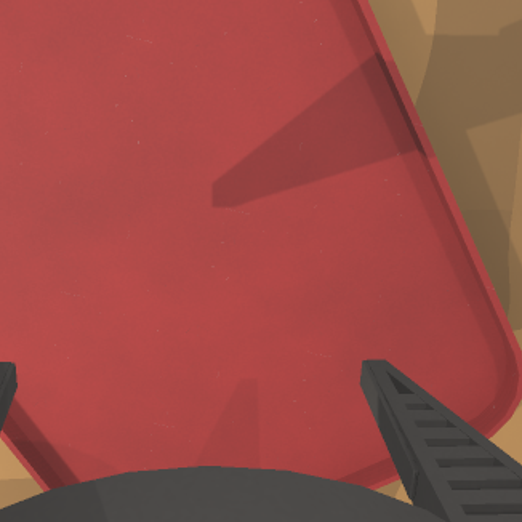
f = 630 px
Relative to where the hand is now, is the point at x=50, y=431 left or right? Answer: The answer is left.
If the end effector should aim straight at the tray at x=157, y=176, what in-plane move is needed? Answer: You'd go 8 mm to the left and 25 mm up.
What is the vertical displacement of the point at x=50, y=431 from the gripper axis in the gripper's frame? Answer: It's 62 mm down.
